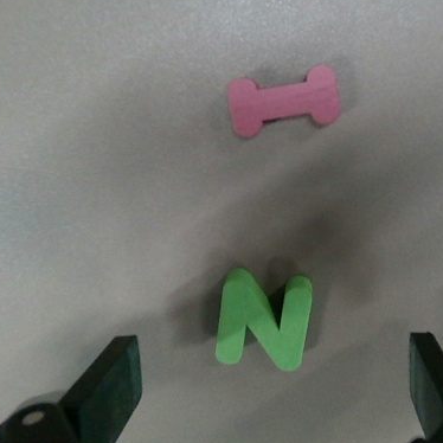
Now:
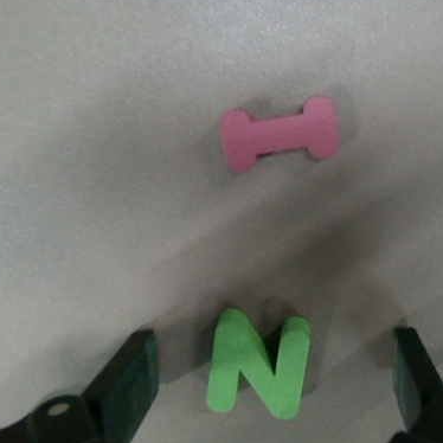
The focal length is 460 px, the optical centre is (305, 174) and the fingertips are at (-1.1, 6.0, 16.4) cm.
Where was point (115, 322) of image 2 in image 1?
[121, 299]
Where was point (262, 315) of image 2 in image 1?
[267, 274]
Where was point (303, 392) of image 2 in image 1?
[306, 347]
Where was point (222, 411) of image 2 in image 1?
[230, 363]
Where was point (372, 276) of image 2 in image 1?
[373, 239]
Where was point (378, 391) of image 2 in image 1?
[377, 348]
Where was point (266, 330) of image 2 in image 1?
[271, 286]
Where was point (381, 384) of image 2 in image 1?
[380, 341]
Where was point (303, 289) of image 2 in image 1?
[307, 249]
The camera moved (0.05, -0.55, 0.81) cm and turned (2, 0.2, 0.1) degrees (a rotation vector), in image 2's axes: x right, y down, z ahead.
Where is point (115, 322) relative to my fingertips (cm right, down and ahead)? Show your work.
In image 1: (121, 299)
Lens distortion: small
With the camera's turn undone = (121, 299) rotated by (-2, -0.2, -0.1) degrees = (117, 317)
Disparity in y = 317 - 322 = -5 px, too small to triangulate
Depth ≈ 14.4 cm
Right of the camera = (x - centre x) · depth / focal length = (115 - 305) · 14.4 / 460 = -5.9 cm
Down from the camera = (y - centre y) · depth / focal length = (322 - 174) · 14.4 / 460 = 4.6 cm
From the fingertips = (right, down, depth) - fingertips = (-5.9, 4.6, 14.4) - (-1.1, 6.0, 16.4) = (-4.8, -1.4, -2.0) cm
Between the fingers? maybe
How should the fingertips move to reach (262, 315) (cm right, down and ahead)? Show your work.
In image 1: (267, 274)
Lens distortion: small
With the camera's turn undone = (267, 274) rotated by (-2, -0.2, -0.1) degrees = (265, 291)
Disparity in y = 291 - 315 = -24 px
Pixels from centre = 291 - 174 = 117 px
Depth = (focal length · move down - pixels from centre · move ahead) / disparity = (460 · (-0.55) - 117 · 0.81) / (-24) = (-253 - 94.77) / (-24) = -347.77 / (-24) = 14.5 cm
Right of the camera = (x - centre x) · depth / focal length = (262 - 305) · 14.5 / 460 = -1.4 cm
Down from the camera = (y - centre y) · depth / focal length = (315 - 174) · 14.5 / 460 = 4.4 cm
From the fingertips = (right, down, depth) - fingertips = (-1.4, 4.4, 14.5) - (-1.1, 6.0, 16.4) = (-0.3, -1.6, -1.9) cm
Between the fingers? maybe
